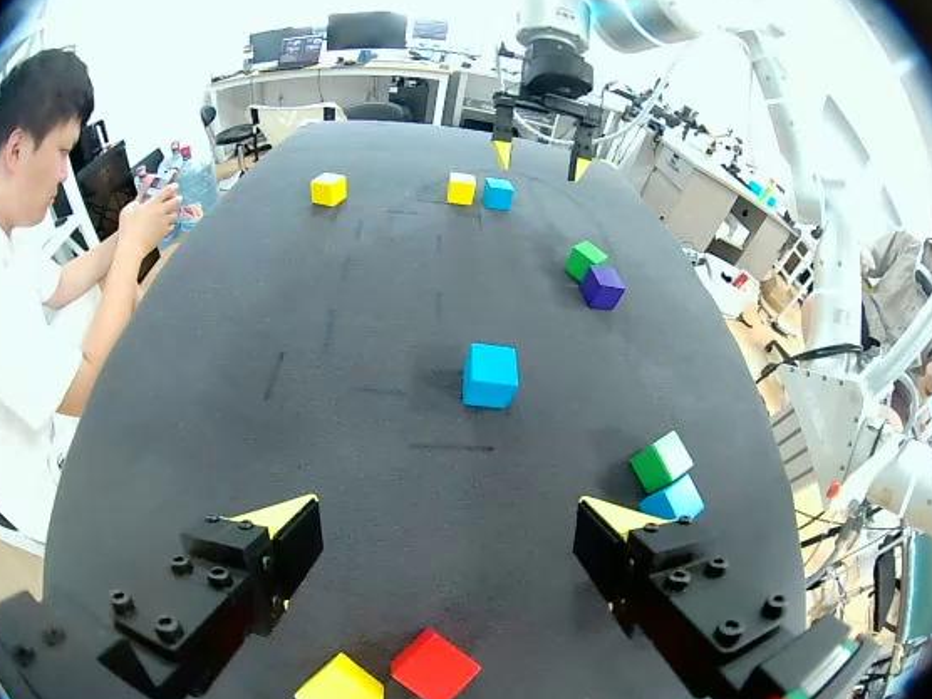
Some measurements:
> Measuring x from the photo's centre, increasing to the right, is the green cube near (662, 461)'s horizontal error positive or negative? Answer in JSON.
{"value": "positive"}
> With scissors working down from the picture's top, which of the green cube near (662, 461) or the yellow cube near (327, 188) do they reach first? Answer in JSON.
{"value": "the yellow cube"}
> Suppose the photo is turned upside down. Does the blue cube near (491, 369) end up nearer the top than the yellow cube near (327, 188)? Answer in JSON.
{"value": "yes"}
> After a left-right flip of the image, is the blue cube near (491, 369) to the right or left of the green cube near (662, 461)? Answer in JSON.
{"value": "right"}
> If the yellow cube near (327, 188) were spun around to face directly toward the purple cube near (604, 285), which side of the picture would it be facing, left or right? Answer in JSON.
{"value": "right"}
> Splitting the image with a vertical line between the blue cube near (491, 369) and the yellow cube near (327, 188), is the blue cube near (491, 369) in the right or left part? Answer in JSON.
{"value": "right"}
